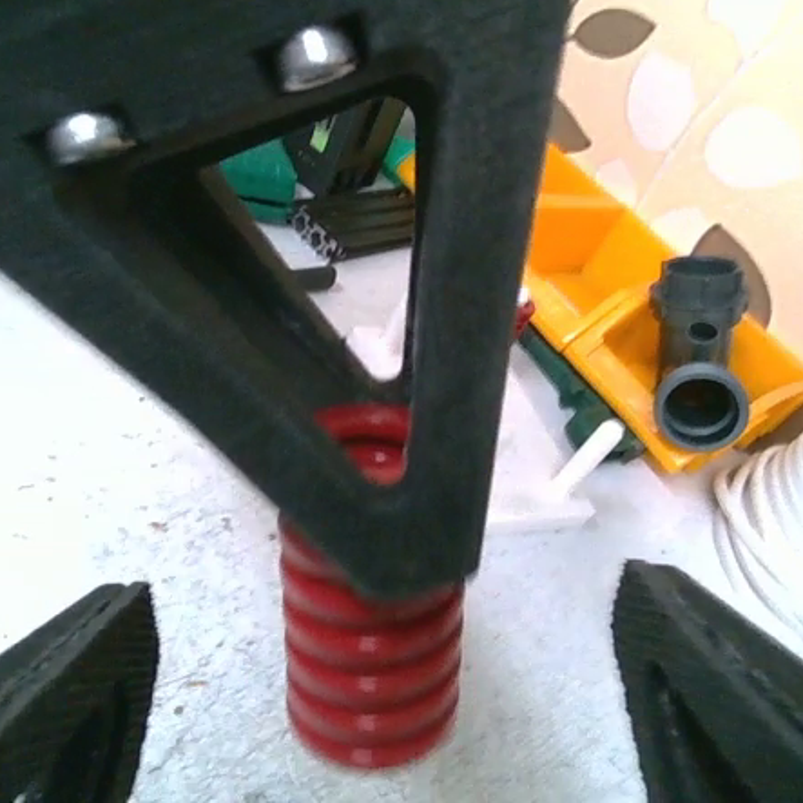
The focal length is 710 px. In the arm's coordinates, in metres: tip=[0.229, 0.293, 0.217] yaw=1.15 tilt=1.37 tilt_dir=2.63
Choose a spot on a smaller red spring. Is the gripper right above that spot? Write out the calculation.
Smaller red spring: at (374, 667)
Where the gripper would land: (373, 607)
Offset right in the picture ≈ 0.005 m
Offset up in the picture ≈ -0.001 m
Picture right, in the arm's axes = (cos(yaw), sin(yaw)) = (cos(1.15), sin(1.15)) = (0.408, 0.913)
Picture up, in the arm's axes = (-sin(yaw), cos(yaw)) = (-0.913, 0.408)
Move = offset right × picture right + offset up × picture up = 0.005 × (0.408, 0.913) + (-0.001) × (-0.913, 0.408) = (0.003, 0.004) m
Goal = tip + move = (0.229, 0.293) + (0.003, 0.004) = (0.232, 0.297) m
Length of the move = √(0.003² + 0.004²) = 0.005 m
Lined up (within 0.02 m)? 0.005 < 0.02, so yes
